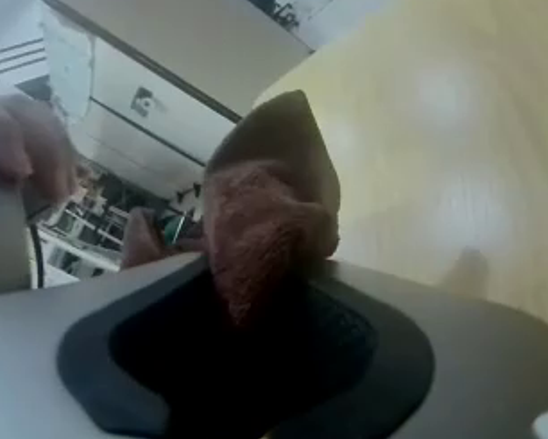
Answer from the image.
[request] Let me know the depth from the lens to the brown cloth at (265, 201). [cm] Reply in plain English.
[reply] The brown cloth at (265, 201) is at a depth of 9.9 cm.
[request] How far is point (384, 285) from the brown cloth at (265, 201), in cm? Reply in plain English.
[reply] A string stretched from point (384, 285) to the brown cloth at (265, 201) would measure 4.8 cm.
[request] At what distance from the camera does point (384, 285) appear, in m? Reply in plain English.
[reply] From where the picture was taken, point (384, 285) is about 0.083 m away.
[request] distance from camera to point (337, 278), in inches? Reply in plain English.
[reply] From the viewpoint of this photo, point (337, 278) is 3.6 in away.
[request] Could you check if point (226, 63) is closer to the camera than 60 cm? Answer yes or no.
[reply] No
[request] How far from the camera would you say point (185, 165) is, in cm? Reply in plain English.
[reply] The camera sees point (185, 165) at a depth of 245.4 cm.
